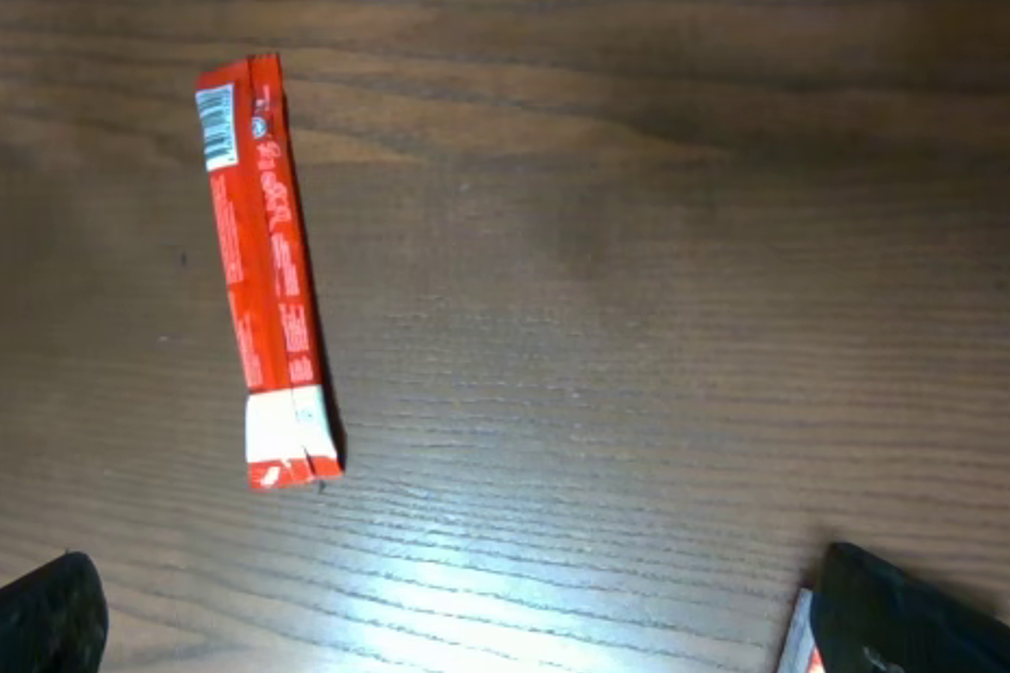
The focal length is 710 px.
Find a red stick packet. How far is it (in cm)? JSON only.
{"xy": [289, 446], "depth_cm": 25.3}
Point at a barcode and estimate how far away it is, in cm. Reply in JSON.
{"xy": [213, 98], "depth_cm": 26.1}
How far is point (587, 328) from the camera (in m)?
0.231
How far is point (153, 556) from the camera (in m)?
0.272
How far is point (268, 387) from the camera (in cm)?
25.4
